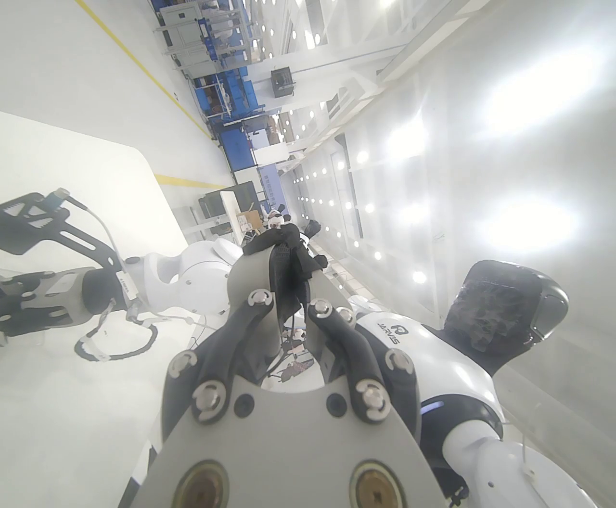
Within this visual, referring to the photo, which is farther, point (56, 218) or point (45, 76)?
point (45, 76)

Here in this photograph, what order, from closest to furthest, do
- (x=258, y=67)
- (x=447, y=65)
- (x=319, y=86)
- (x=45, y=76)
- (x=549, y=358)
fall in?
(x=45, y=76)
(x=549, y=358)
(x=447, y=65)
(x=258, y=67)
(x=319, y=86)

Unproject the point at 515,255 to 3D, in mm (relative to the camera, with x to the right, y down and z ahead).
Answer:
(3379, 42, 3305)

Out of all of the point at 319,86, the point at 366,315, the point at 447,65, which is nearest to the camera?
the point at 366,315

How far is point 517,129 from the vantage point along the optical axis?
2.903 m

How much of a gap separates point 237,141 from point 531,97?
5705 millimetres

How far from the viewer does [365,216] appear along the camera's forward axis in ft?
21.106

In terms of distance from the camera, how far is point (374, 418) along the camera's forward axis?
2.22 inches

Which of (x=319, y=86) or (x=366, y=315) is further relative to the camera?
(x=319, y=86)

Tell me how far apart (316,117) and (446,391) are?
294.94 inches

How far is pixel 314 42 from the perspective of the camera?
16.960ft

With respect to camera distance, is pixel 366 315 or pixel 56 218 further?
pixel 366 315

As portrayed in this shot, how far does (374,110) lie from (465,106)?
7.387 feet

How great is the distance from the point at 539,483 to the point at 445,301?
527.5 centimetres

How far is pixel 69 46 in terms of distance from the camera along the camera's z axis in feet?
4.847

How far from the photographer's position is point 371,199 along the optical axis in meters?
5.980

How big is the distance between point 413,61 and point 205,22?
3798mm

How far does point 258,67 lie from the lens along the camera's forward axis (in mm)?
4833

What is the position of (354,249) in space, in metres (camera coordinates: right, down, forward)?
(1.940, -0.084, 7.130)

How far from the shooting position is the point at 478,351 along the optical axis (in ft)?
1.564

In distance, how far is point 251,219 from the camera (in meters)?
2.537

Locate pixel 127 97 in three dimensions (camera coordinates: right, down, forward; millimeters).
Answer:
(-1595, -1459, 2025)

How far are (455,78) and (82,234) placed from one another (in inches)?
198.49
